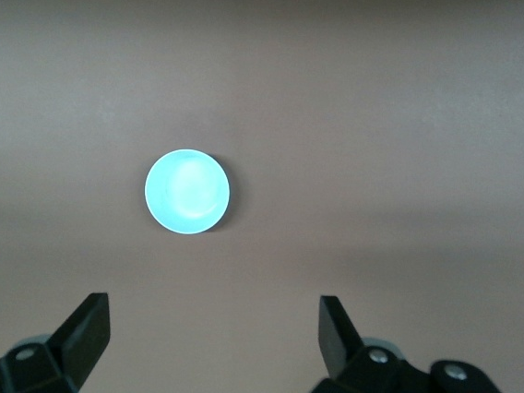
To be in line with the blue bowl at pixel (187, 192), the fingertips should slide 7 centimeters left.
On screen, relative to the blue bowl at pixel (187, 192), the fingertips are lower.
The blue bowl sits 54 centimeters from the camera.
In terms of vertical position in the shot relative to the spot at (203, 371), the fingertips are further up.
